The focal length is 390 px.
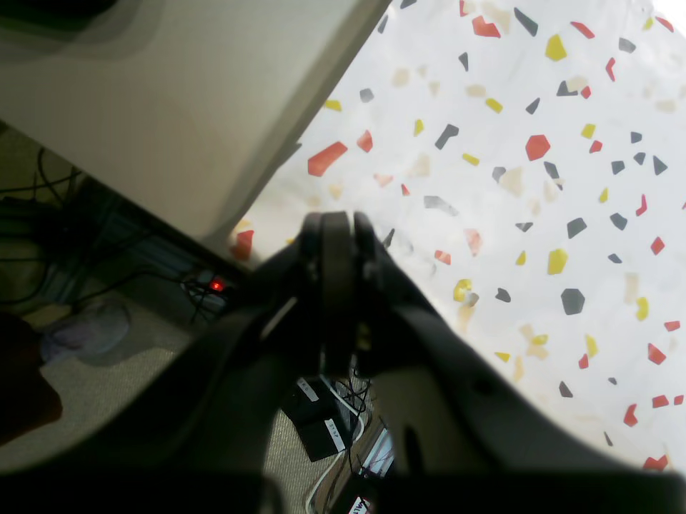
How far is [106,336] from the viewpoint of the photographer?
83.5 cm

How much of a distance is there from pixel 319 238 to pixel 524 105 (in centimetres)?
15.9

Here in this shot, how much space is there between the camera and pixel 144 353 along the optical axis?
34.88 inches

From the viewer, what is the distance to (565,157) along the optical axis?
0.684ft

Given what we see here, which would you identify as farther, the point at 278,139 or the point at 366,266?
the point at 278,139

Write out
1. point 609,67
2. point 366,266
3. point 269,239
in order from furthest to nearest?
1. point 609,67
2. point 269,239
3. point 366,266

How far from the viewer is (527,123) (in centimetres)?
20.5

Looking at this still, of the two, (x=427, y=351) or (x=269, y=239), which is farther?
(x=269, y=239)

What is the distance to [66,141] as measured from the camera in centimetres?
17.6

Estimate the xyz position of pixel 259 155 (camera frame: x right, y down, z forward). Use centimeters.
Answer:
(-4.0, -4.9, 18.6)

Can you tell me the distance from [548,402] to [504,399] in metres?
0.176

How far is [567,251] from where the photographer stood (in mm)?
210

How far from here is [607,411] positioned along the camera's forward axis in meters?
0.214

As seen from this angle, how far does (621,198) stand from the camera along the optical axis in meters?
0.214

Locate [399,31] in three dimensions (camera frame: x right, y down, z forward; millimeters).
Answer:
(27, -109, 189)

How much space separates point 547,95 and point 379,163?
9.9 cm

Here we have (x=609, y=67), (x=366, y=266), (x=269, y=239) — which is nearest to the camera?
(x=366, y=266)

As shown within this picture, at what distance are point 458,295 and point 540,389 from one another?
6.9cm

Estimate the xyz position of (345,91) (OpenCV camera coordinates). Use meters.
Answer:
(0.001, -0.077, 0.181)

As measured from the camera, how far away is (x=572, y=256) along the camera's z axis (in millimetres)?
211

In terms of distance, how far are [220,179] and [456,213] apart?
0.119 m

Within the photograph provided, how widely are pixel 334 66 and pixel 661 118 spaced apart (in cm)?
18.1

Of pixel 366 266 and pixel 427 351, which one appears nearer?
pixel 427 351
